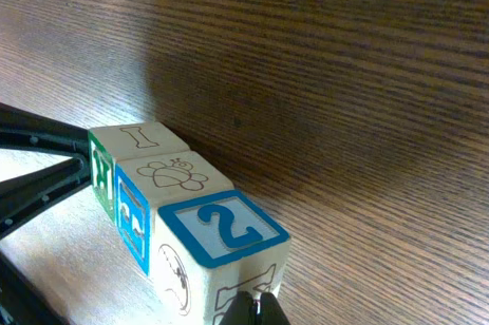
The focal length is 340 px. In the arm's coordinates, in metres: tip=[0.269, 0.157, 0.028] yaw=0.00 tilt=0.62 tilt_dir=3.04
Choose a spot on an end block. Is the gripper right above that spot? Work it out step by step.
End block: at (224, 232)
Where the gripper would land: (314, 248)
Error right in the image: about -0.012 m
Error up in the image: about 0.019 m
Image right, in the arm's axes = (cos(yaw), sin(yaw)) = (cos(0.00), sin(0.00)) = (1.000, 0.000)
Image up, in the arm's axes = (-sin(yaw), cos(yaw)) = (0.000, 1.000)
Move = error right * image right + error up * image up = -0.012 * (1.000, 0.000) + 0.019 * (0.000, 1.000) = (-0.012, 0.019) m
Target = tip + move = (0.269, 0.157) + (-0.012, 0.019) = (0.257, 0.176) m
Distance to move = sqrt((-0.012)^2 + 0.019^2) = 0.022 m
Lined up (within 0.02 m)? 0.022 >= 0.02, so no
